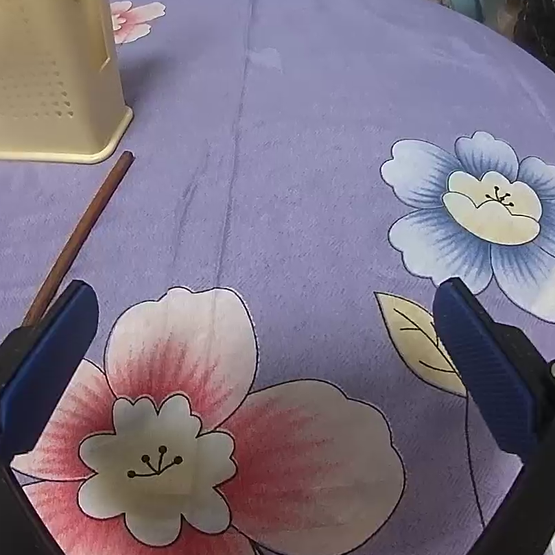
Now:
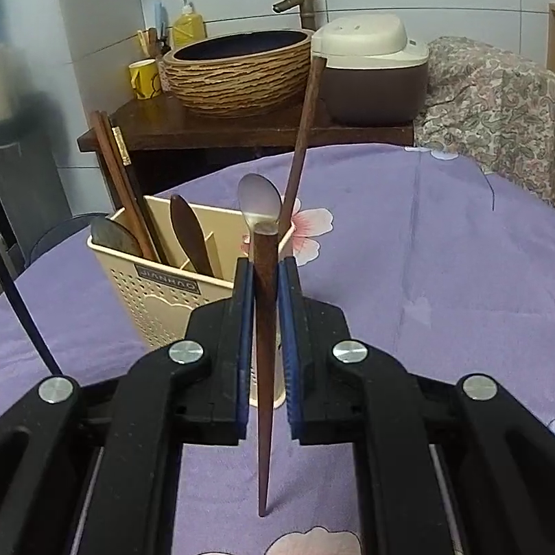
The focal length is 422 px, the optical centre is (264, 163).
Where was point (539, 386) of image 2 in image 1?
[428, 111]
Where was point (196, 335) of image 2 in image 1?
on the gripper
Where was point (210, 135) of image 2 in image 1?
out of view
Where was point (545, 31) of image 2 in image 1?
out of view
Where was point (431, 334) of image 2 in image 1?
[283, 74]
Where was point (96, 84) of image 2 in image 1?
out of view
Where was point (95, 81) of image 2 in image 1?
out of view
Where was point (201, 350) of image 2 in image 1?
on the gripper
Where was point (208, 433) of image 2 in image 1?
on the gripper
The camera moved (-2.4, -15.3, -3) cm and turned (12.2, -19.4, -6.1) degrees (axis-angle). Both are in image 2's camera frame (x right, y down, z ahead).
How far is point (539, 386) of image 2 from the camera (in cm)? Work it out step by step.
Same point in image 1: (428, 111)
Lens distortion: too large to triangulate
Estimated depth ≈ 26.4 cm
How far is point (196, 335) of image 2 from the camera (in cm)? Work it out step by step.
Same point in image 1: it moves with the camera, so can't triangulate
Estimated depth ≈ 9.0 cm
